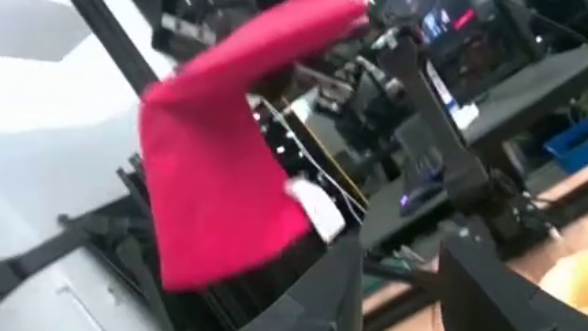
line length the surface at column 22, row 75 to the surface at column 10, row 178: 82 centimetres
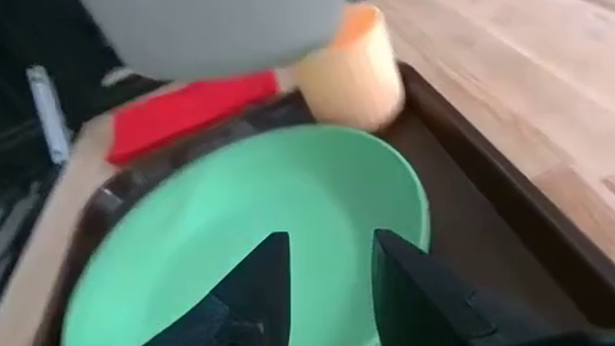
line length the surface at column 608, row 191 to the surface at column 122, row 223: 35 centimetres
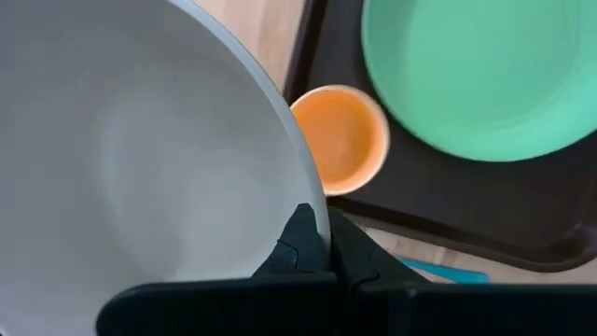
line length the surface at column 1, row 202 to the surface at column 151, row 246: 7 centimetres
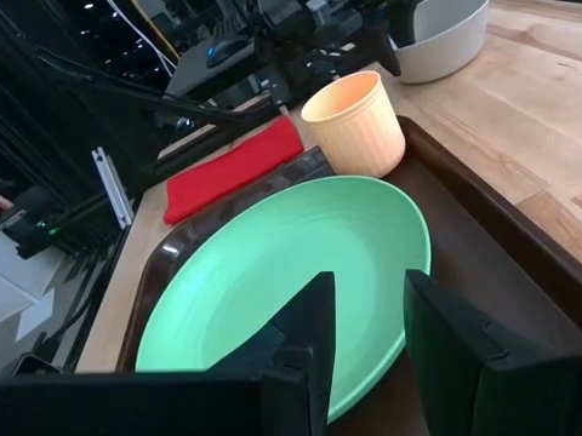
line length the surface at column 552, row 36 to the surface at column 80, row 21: 386 centimetres
